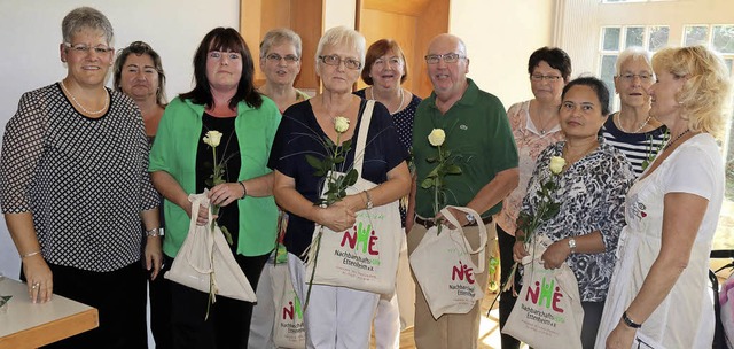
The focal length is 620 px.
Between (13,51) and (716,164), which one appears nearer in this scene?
(716,164)

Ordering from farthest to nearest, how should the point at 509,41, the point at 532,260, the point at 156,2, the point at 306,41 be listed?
the point at 509,41
the point at 306,41
the point at 156,2
the point at 532,260

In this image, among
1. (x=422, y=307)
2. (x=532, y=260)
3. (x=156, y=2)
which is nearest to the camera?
(x=532, y=260)

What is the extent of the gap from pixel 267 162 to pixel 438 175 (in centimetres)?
70

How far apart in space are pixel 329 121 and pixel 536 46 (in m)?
5.65

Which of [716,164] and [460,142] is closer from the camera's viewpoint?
[716,164]

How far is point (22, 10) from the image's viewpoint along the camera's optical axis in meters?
3.13

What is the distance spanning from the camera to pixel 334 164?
2.26 meters

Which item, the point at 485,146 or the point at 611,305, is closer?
the point at 611,305

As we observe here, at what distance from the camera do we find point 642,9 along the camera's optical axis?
281 inches

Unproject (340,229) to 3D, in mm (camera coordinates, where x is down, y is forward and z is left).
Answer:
(198, 2244, 98)

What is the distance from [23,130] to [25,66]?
1.29m

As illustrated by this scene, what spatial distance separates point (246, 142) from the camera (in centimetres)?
250

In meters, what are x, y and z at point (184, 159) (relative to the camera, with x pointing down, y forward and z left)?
(-0.06, 2.45, 0.73)

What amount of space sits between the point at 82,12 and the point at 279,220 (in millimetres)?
1132

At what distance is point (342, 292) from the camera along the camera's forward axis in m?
2.39

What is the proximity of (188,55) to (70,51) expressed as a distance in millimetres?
1902

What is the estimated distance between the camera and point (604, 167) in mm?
2266

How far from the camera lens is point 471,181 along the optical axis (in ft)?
8.95

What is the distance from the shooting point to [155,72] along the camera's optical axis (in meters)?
3.04

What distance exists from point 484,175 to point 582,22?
18.2ft

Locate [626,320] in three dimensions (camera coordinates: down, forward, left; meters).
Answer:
(0.47, 1.97, -0.83)

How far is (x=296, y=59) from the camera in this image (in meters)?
3.25
